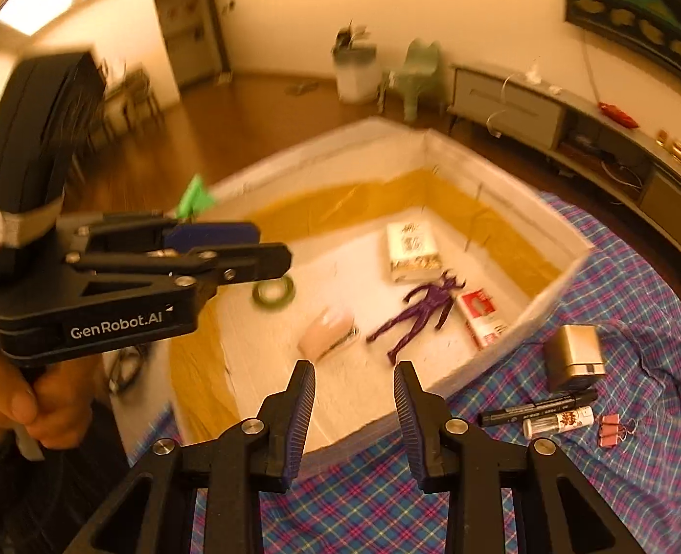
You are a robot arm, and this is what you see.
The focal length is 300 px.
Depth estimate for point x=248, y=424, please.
76 mm

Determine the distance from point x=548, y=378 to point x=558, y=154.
1364 mm

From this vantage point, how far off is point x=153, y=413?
253 mm

